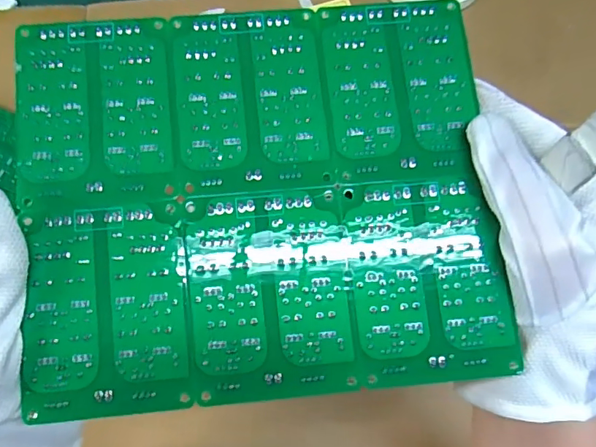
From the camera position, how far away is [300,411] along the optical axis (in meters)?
0.37

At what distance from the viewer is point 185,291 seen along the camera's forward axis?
200 millimetres

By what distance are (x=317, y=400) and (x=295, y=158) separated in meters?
0.23

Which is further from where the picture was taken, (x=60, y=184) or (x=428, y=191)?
(x=428, y=191)

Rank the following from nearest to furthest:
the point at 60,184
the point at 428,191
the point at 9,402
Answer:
1. the point at 9,402
2. the point at 60,184
3. the point at 428,191

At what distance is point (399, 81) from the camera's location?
233mm

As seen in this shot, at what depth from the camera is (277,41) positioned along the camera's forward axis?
0.23 m

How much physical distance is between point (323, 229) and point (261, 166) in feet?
0.13

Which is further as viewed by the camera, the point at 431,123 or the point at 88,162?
the point at 431,123

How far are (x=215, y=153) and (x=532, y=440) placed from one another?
8.20 inches

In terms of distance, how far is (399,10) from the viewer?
24.1 centimetres

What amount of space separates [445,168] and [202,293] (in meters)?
0.12

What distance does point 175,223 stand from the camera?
0.20 m

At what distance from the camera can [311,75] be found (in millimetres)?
228

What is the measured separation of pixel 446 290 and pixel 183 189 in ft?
0.40

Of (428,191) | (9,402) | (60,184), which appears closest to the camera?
(9,402)

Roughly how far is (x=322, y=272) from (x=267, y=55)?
0.10m

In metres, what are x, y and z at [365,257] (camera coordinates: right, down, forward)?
(0.029, 0.015, 0.213)

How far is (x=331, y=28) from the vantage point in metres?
0.23

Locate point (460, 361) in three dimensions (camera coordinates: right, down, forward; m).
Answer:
(0.069, 0.059, 0.211)

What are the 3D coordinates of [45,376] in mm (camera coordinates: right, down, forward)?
(-103, 62, 183)

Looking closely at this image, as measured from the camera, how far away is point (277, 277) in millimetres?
207

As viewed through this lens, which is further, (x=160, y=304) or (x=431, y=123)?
(x=431, y=123)
